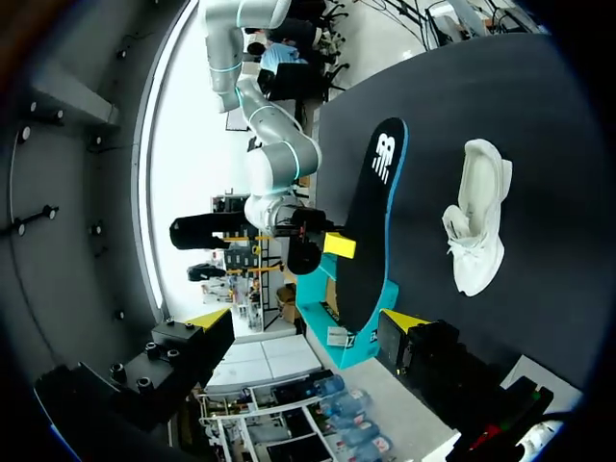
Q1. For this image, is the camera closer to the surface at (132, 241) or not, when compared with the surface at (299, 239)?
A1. No

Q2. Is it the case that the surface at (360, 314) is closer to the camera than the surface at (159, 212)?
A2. Yes

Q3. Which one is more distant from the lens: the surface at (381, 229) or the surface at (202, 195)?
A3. The surface at (202, 195)

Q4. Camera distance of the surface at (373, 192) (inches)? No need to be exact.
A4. 8 inches

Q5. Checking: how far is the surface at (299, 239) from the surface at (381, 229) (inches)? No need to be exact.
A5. 6 inches

